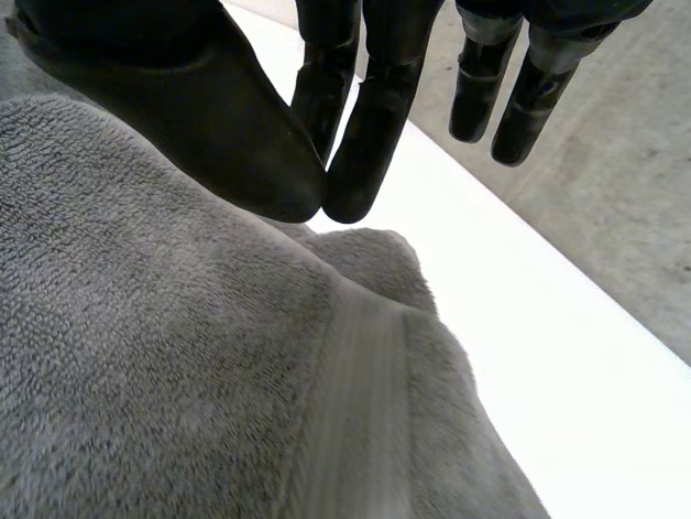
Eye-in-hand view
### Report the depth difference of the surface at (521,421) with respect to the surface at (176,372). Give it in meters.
0.183 metres behind.

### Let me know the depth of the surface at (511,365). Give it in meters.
Approximately 0.366 metres.

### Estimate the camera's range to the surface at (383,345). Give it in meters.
0.187 metres, roughly.

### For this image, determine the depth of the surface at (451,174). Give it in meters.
Roughly 0.610 metres.

